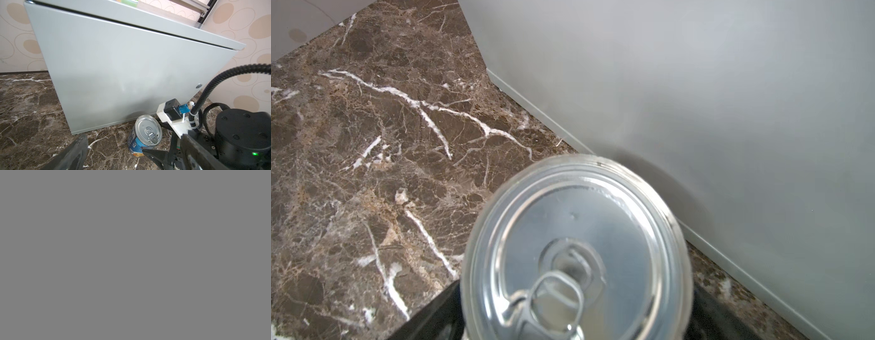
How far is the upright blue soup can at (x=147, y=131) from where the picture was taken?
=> 0.270 m
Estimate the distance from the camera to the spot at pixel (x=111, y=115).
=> 0.314 m
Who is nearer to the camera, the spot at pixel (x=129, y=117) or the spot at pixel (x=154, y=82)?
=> The spot at pixel (x=154, y=82)
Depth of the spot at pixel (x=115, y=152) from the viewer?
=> 0.309 m
